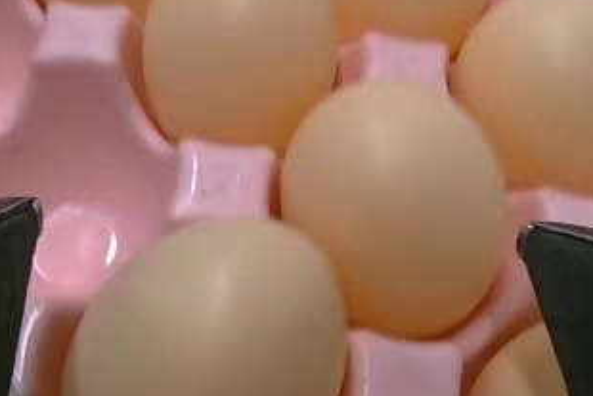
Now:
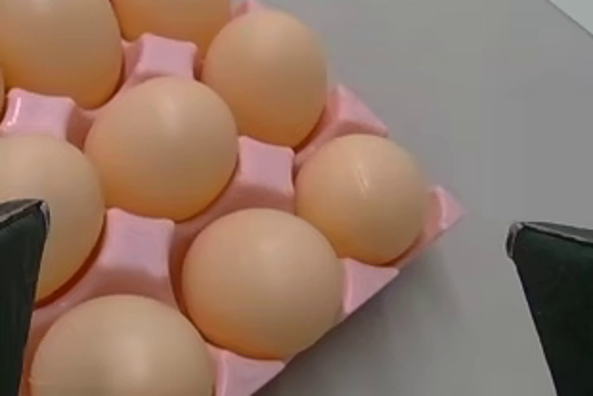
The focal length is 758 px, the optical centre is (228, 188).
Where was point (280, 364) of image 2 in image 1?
out of view
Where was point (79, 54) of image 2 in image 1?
[455, 252]
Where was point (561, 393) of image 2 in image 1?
on the gripper
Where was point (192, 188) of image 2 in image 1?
out of view
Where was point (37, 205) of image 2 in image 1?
on the gripper
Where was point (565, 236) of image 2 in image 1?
on the gripper
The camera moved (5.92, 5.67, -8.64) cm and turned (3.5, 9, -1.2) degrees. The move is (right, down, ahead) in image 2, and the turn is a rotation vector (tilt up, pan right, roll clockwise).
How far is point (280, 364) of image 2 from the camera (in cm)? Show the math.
Match in image 1: out of view, so can't triangulate
Depth ≈ 18.4 cm
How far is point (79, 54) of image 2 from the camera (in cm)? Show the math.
Match in image 1: (455, 252)
Lens distortion: small
Corrected for the turn = (455, 252) rotated by (-3.5, -9, 1.2) degrees = (329, 299)
Shift in x = 329 - 79 = 250 px
Pixels from centre = 329 - 228 = 101 px
Depth = (focal length * move right - pixels from centre * move ahead) / shift = (758 * 5.92 - 101 * (-8.64)) / 250 = (4487.36 - (-872.64)) / 250 = 5360 / 250 = 21.4 cm
